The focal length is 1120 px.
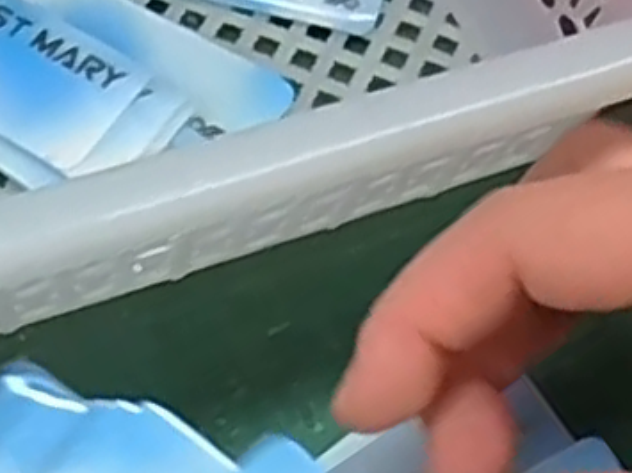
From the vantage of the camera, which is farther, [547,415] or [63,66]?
[63,66]

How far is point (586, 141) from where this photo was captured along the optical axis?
21.9cm

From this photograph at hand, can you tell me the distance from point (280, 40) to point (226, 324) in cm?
8.4

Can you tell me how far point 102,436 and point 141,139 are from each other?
0.378 feet

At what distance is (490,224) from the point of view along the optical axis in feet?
0.57

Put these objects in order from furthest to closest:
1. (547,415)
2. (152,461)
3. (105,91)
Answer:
1. (105,91)
2. (547,415)
3. (152,461)

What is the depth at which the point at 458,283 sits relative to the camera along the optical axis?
173mm

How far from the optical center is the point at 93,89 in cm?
27.0

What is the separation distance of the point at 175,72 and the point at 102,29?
0.076ft

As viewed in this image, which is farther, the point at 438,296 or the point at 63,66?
the point at 63,66

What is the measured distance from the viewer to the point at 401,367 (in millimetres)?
179

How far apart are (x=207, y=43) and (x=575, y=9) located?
0.308ft

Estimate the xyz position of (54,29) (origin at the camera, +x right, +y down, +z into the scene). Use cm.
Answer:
(-6.6, -5.3, 28.0)

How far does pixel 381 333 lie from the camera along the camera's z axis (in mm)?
179

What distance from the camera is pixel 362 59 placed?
294 mm

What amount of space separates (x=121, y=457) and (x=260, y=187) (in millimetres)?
50

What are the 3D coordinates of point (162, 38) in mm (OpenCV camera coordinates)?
(-40, -51, 287)

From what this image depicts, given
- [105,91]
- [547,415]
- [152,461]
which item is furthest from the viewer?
[105,91]

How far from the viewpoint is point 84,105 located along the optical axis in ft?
0.88

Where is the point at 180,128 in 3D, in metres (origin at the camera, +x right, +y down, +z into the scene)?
(-0.033, -0.026, 0.269)

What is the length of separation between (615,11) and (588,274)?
12.4 cm

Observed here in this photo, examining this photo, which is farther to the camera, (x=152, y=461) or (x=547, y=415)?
(x=547, y=415)

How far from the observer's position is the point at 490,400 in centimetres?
19.5
